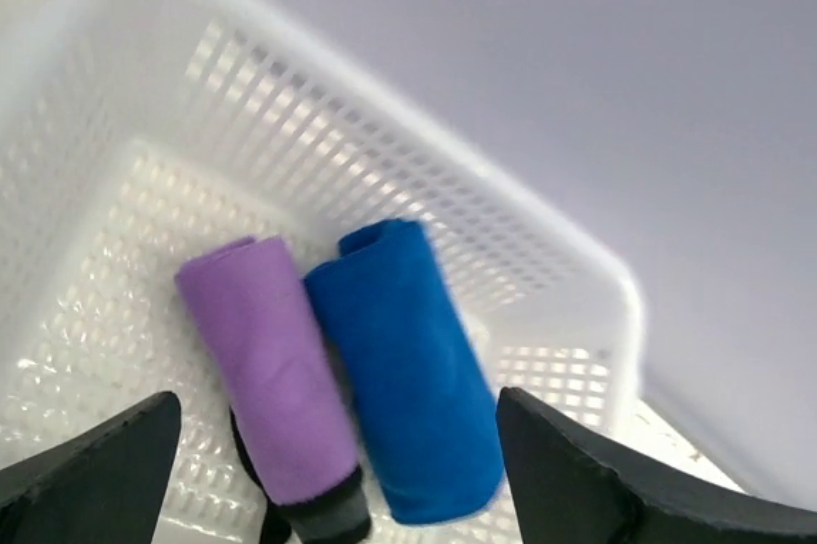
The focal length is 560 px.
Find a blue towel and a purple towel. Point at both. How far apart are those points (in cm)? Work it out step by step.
Blue towel: at (412, 366), depth ≈ 28.2 cm
Purple towel: at (273, 373), depth ≈ 26.2 cm
Gap in the image plane ≈ 6.7 cm
Depth gap = 28.2 − 26.2 = 2.0 cm
Straight-line distance = √(gap in the image plane² + depth gap²) = √(6.7² + 2.0²) = 7.0 cm
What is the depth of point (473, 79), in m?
0.28
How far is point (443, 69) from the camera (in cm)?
27.9
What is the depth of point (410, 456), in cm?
29.3
